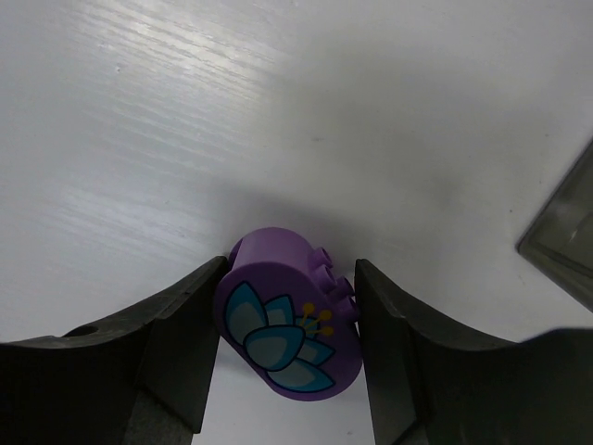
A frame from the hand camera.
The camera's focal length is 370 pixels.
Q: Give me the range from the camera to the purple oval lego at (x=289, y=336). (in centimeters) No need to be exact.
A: Somewhere near 13 cm.
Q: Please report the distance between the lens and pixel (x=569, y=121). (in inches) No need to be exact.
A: Approximately 5 in.
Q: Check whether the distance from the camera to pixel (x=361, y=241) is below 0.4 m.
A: Yes
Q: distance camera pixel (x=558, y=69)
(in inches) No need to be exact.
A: About 5 in.
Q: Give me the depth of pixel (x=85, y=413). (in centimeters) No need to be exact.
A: Roughly 6 cm from the viewpoint.
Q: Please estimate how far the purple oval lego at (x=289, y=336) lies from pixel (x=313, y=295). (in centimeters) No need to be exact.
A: Around 2 cm.
